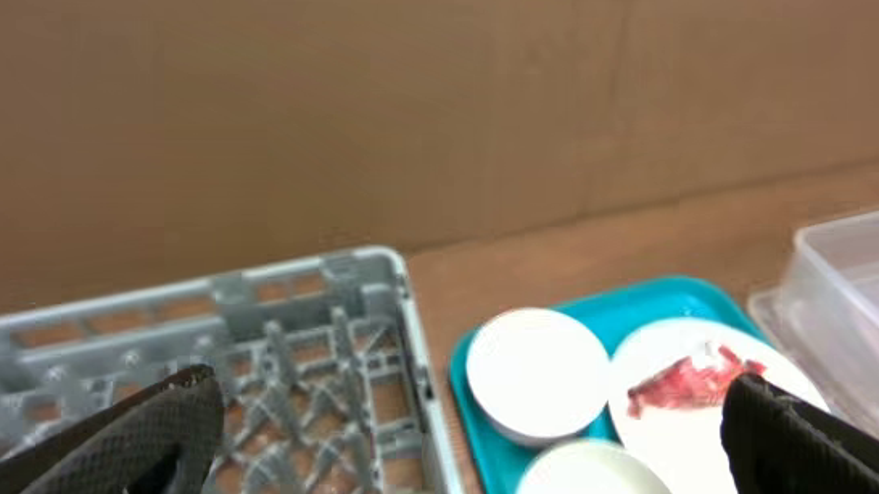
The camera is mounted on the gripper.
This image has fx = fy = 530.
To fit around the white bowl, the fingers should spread 118 millimetres.
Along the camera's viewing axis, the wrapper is 466 millimetres out.
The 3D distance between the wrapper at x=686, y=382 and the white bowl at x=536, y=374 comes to 140 millimetres.
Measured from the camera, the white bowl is 444 millimetres away.
